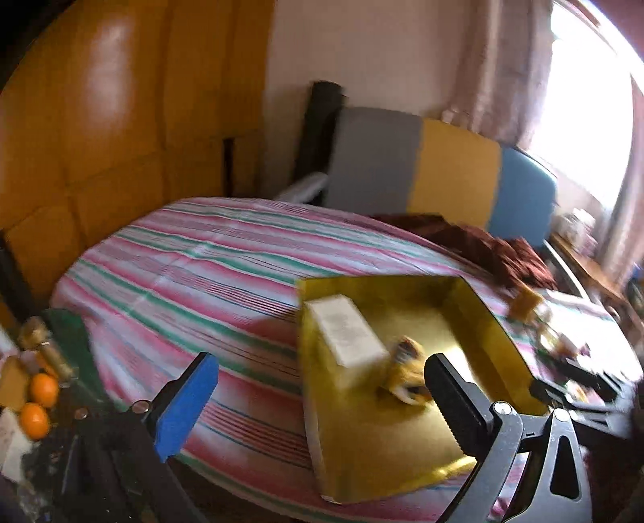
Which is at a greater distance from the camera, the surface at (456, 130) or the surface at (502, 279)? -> surface at (456, 130)
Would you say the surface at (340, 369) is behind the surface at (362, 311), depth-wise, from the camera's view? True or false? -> False
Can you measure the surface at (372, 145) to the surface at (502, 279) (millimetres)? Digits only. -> 785
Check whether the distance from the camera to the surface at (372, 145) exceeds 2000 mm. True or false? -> False
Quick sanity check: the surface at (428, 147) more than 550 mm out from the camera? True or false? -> True
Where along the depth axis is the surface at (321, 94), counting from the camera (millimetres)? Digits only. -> 942
